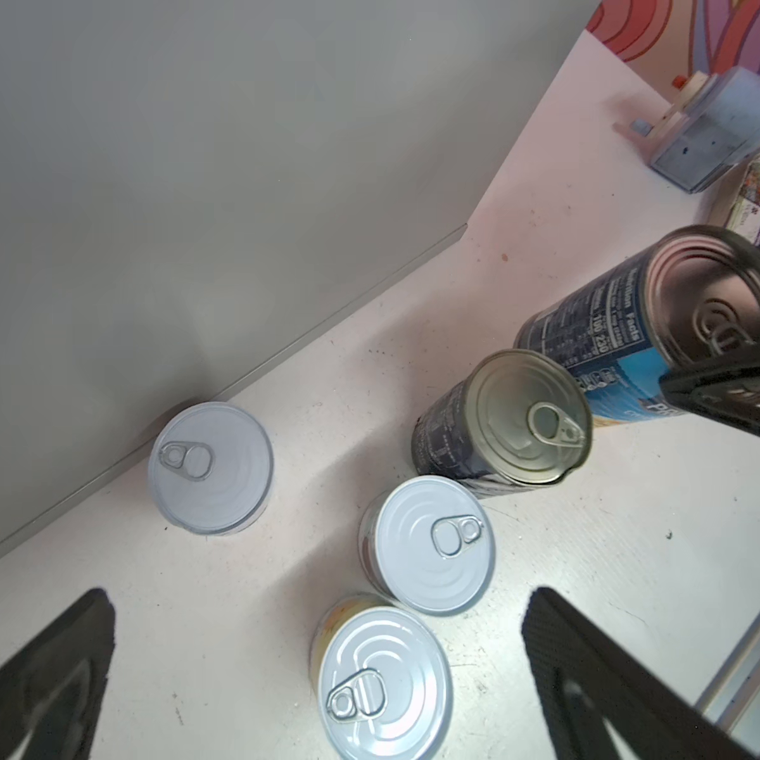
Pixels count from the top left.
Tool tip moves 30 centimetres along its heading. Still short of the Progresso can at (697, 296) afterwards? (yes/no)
No
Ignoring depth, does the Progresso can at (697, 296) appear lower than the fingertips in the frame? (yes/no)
No
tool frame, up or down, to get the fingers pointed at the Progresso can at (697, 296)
up
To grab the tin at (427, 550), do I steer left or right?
right
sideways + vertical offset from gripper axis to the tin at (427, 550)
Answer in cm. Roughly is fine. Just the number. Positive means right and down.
7, 12
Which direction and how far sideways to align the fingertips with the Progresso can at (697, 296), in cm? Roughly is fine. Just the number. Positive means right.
19
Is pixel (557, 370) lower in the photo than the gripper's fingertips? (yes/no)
No
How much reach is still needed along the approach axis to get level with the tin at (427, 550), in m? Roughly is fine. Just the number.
0.12
